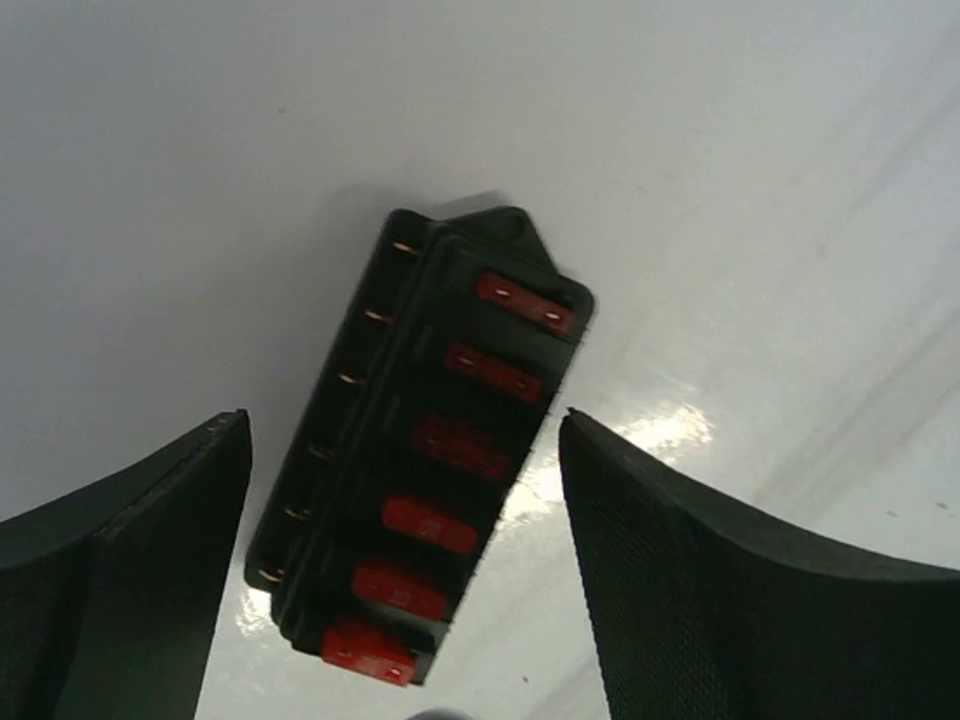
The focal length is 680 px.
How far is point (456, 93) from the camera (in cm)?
15.3
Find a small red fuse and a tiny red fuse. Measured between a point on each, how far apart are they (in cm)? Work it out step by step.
Small red fuse: at (498, 291), depth ~ 13.8 cm
Tiny red fuse: at (381, 580), depth ~ 14.3 cm
Gap across the image ~ 6.5 cm
Depth gap = 14.3 - 13.8 = 0.5 cm
Distance = sqrt(gap across the image**2 + depth gap**2) = sqrt(6.5**2 + 0.5**2) = 6.5 cm
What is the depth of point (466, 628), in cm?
17.8
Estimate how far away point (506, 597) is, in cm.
17.8
